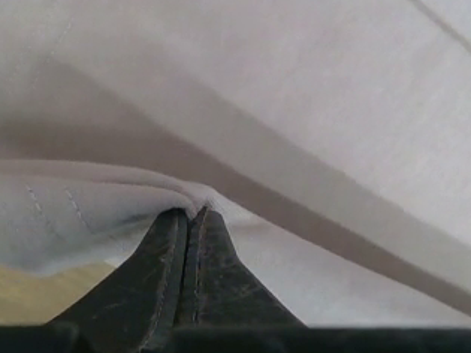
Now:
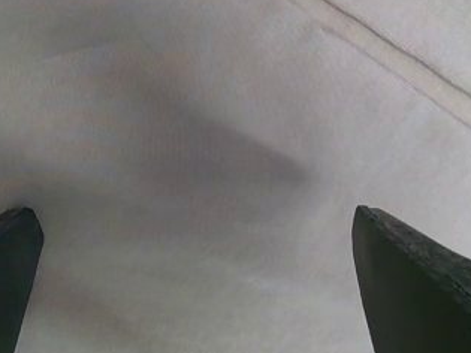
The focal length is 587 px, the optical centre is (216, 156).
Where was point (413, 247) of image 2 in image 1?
on the gripper
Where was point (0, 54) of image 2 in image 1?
out of view
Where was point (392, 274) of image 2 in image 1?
on the gripper
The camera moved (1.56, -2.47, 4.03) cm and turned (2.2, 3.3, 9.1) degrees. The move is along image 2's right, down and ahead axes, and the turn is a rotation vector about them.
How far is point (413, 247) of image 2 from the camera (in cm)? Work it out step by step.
Match in image 1: it moves with the camera, so can't triangulate
Depth by eye ≈ 11.2 cm
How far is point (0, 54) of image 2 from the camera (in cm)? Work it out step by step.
Match in image 1: out of view, so can't triangulate
Depth by eye ≈ 13.7 cm
